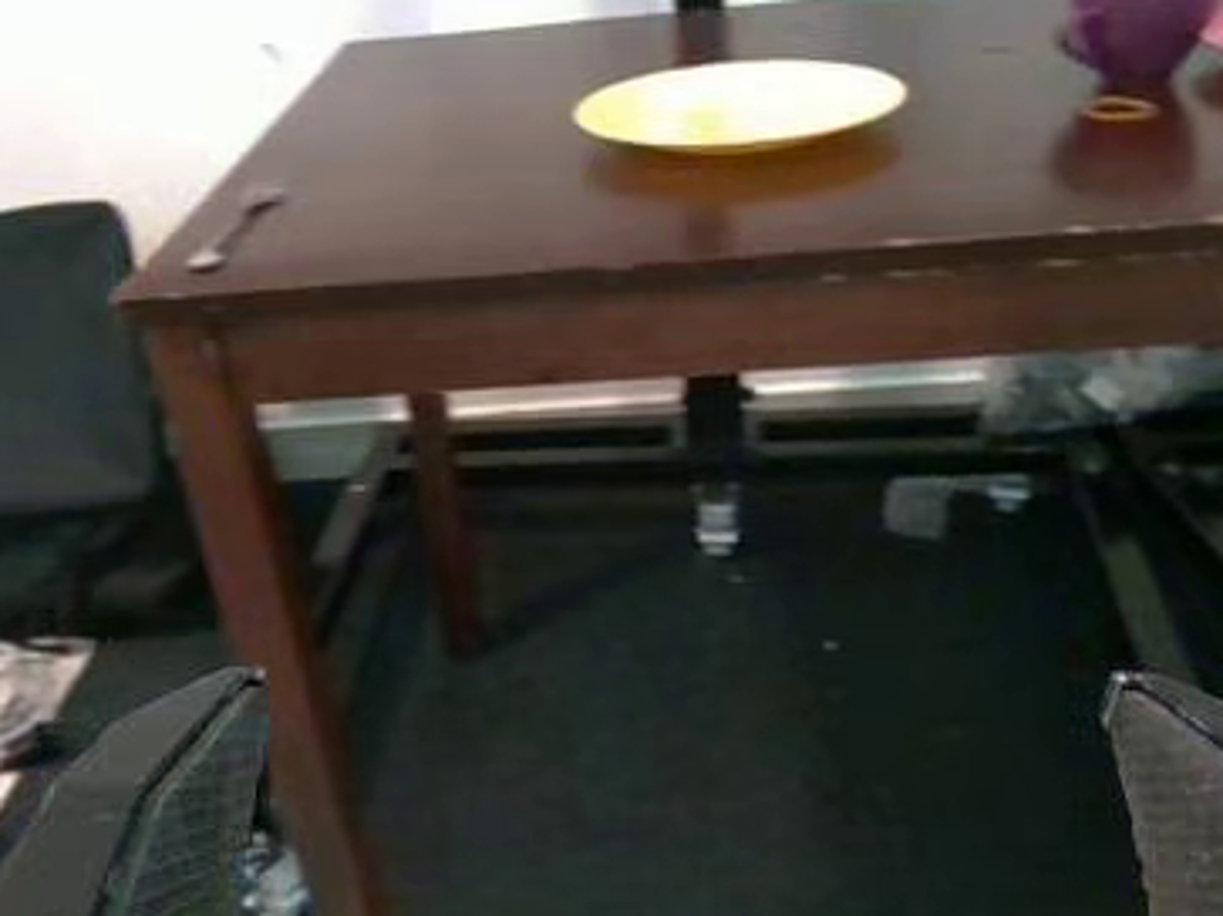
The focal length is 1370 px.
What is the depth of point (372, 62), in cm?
109.1
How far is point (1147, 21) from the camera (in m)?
0.787
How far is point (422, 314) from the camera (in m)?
0.672
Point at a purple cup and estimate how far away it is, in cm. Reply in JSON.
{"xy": [1137, 18], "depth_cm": 78.6}
